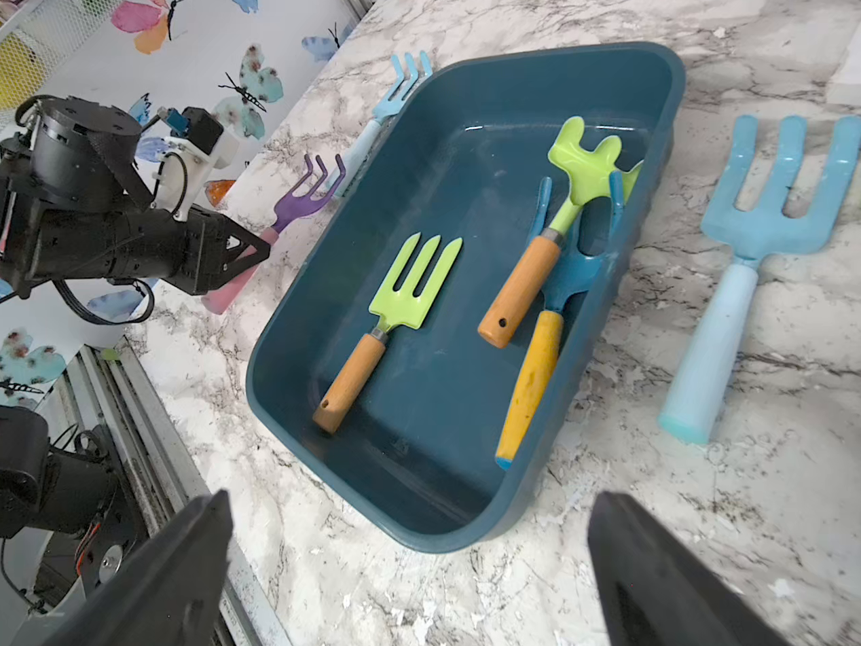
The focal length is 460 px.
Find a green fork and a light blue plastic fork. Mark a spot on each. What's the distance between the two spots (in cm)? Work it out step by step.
Green fork: pixel (400, 308), depth ≈ 39.9 cm
Light blue plastic fork: pixel (758, 231), depth ≈ 28.4 cm
Gap across the image ≈ 22.8 cm
Depth gap = 39.9 − 28.4 = 11.5 cm
Total distance = √(gap across the image² + depth gap²) = √(22.8² + 11.5²) = 25.5 cm
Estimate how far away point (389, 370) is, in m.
0.381
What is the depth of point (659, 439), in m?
0.262
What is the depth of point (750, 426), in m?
0.244
